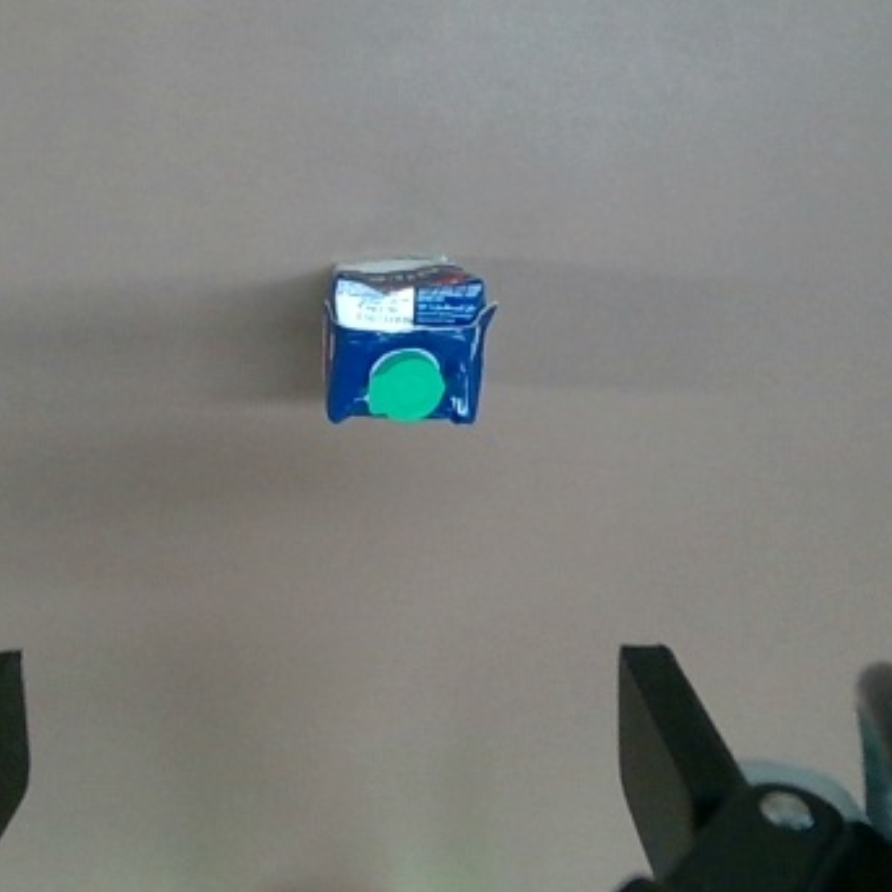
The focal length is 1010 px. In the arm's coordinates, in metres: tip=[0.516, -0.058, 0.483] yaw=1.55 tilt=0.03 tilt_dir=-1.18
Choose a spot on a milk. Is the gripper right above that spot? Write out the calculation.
Milk: at (406, 344)
Where the gripper would land: (376, 350)
Gap right in the image ≈ 0.014 m
Gap up in the image ≈ 0.002 m
Image right, in the arm's axes = (cos(yaw), sin(yaw)) = (cos(1.55), sin(1.55)) = (0.021, 1.000)
Image up, in the arm's axes = (-sin(yaw), cos(yaw)) = (-1.000, 0.021)
Move = gap right · image right + gap up · image up = 0.014 · (0.021, 1.000) + 0.002 · (-1.000, 0.021) = (-0.002, 0.014) m
Goal = tip + move = (0.516, -0.058) + (-0.002, 0.014) = (0.514, -0.044) m
Distance to move = √((-0.002)² + 0.014²) = 0.014 m
Lined up (within 0.02 m)? 0.014 < 0.02, so yes
